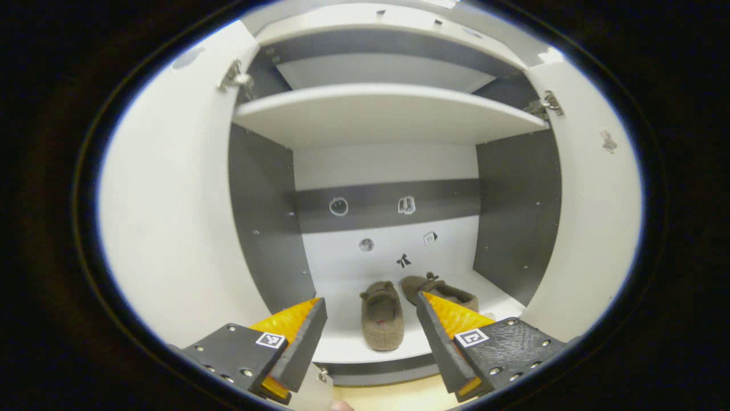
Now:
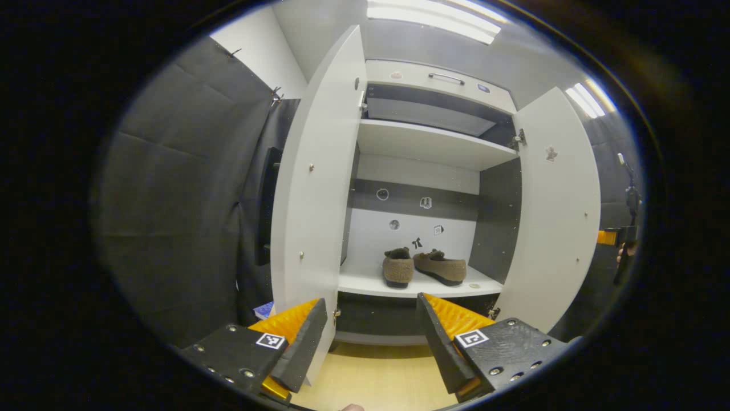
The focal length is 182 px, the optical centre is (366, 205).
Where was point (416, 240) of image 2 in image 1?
[402, 257]
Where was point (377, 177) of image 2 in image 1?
[327, 183]
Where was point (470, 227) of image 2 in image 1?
[472, 224]
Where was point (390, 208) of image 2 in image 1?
[356, 224]
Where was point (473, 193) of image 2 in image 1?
[471, 177]
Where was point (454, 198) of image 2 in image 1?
[446, 190]
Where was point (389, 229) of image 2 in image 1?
[360, 253]
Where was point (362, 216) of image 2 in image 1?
[318, 243]
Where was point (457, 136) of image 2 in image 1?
[457, 100]
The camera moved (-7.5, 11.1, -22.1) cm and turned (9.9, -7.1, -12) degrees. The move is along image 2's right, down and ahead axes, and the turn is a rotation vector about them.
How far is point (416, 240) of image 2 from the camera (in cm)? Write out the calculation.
Same point in image 1: (402, 257)
Lens distortion: too large to triangulate
Depth ≈ 63.0 cm
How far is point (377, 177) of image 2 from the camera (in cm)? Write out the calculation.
Same point in image 1: (327, 183)
Lens distortion: small
With the camera's turn undone = (327, 183) rotated by (-9.9, 7.1, 12) degrees = (352, 209)
Shift in y = 209 - 177 = 32 px
Pixels from centre = 209 - 205 = 4 px
Depth = (focal length × move down - pixels from centre × move ahead) / shift = (182 × 11.1 - 4 × (-22.1)) / 32 = (2020.2 - (-88.4)) / 32 = 2108.6 / 32 = 65.9 cm
